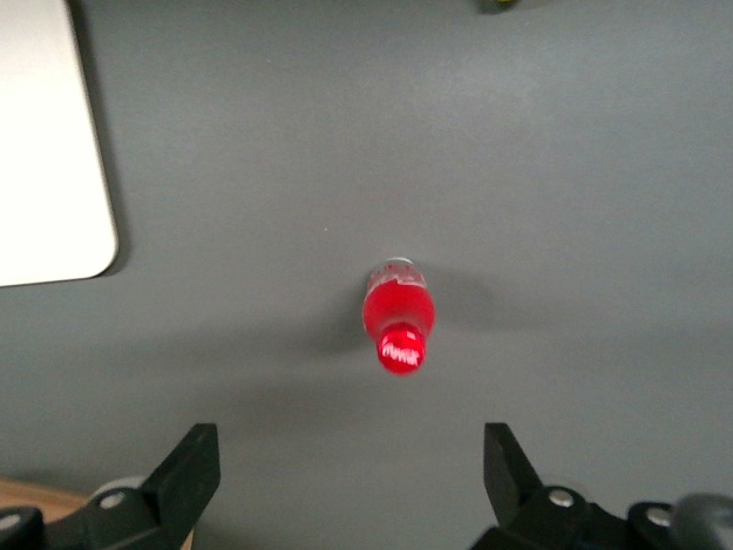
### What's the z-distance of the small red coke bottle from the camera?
approximately 266mm

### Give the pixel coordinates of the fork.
The camera can't see the fork from here.

